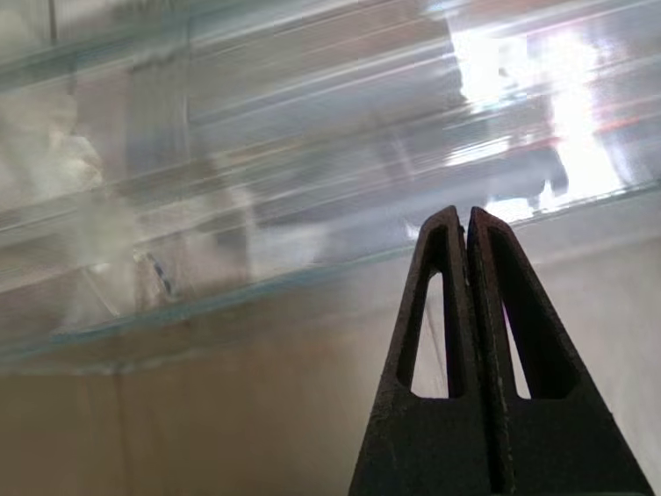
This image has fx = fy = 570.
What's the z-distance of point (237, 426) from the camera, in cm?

108.9 cm from the camera.

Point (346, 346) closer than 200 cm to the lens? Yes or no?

Yes

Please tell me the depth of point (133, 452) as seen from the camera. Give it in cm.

113.7 cm or so.

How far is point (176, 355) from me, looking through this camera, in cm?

Maybe 114.9 cm.

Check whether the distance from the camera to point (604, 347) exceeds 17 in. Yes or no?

Yes

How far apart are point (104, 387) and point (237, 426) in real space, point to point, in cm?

28.3 cm

